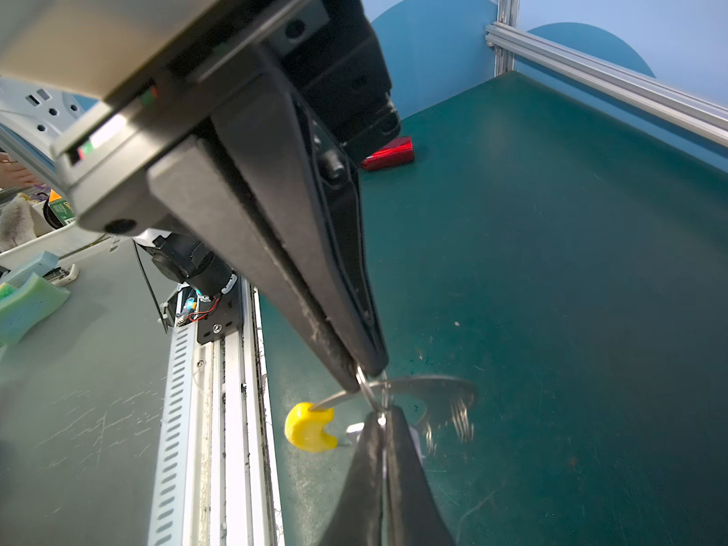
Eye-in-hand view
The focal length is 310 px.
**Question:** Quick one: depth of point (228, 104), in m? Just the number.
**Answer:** 0.074

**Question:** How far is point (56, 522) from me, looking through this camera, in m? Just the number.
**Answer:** 0.395

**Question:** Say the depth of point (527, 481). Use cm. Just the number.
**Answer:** 29.3

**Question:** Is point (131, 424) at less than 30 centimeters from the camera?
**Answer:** no

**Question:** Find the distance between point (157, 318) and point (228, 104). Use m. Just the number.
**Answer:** 0.570

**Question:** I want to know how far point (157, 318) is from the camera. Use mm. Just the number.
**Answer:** 539

